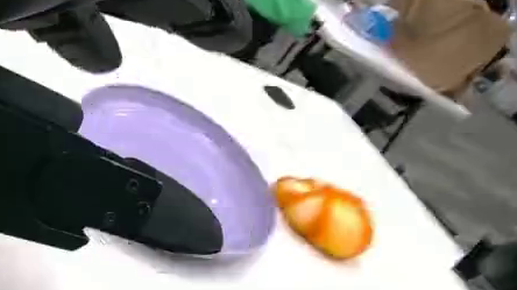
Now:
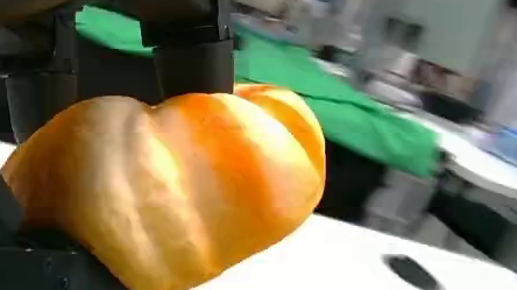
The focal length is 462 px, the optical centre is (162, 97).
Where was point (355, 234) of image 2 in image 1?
[248, 71]
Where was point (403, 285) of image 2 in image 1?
[271, 102]
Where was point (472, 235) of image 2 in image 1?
[319, 85]
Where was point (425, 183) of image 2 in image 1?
[299, 42]
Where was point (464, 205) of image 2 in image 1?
[321, 62]
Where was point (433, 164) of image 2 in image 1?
[308, 29]
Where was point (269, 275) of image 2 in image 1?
[196, 88]
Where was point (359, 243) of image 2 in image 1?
[250, 76]
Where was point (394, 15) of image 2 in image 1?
out of view
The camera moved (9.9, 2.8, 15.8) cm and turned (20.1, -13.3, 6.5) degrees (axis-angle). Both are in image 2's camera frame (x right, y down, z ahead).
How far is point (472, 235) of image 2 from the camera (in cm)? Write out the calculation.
In image 1: (319, 85)
Lens distortion: too large to triangulate
Depth ~ 149.8 cm
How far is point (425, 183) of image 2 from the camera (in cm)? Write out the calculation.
In image 1: (299, 42)
Lens distortion: small
Without the rotation = (299, 42) rotated by (-20.1, 13.3, -6.5) degrees = (432, 186)
Parallax in x = 432 - 425 = 7 px, too small to triangulate
Depth ~ 72.6 cm
